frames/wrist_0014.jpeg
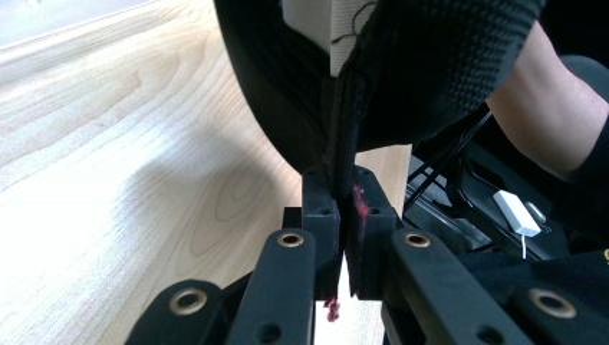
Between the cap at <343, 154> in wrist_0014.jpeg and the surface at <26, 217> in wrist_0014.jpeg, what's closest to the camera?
the cap at <343, 154> in wrist_0014.jpeg
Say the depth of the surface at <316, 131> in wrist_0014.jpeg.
12.7 cm
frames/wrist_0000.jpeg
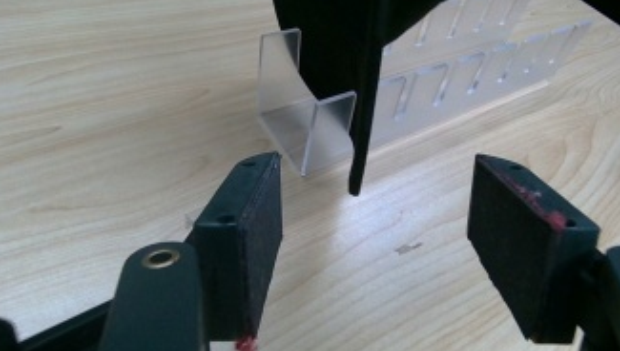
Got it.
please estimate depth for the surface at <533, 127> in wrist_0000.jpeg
34.6 cm
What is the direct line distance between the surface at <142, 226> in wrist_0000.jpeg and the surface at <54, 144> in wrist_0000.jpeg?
8.4 cm
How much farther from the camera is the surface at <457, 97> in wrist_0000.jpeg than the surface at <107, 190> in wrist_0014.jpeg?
12.3 cm
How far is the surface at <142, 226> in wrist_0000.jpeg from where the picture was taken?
24.1 cm
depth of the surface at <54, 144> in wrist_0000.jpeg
26.6 cm
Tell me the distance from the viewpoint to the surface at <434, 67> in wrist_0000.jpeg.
26.5 cm
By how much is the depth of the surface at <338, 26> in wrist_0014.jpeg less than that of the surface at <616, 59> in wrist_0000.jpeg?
36.3 cm
